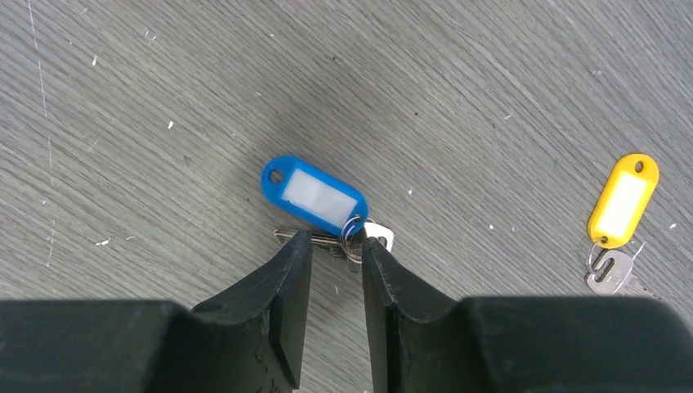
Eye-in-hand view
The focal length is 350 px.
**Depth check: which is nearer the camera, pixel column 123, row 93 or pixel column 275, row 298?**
Pixel column 275, row 298.

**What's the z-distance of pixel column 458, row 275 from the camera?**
Roughly 17.0 cm.

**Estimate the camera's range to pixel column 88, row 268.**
Roughly 14.5 cm.

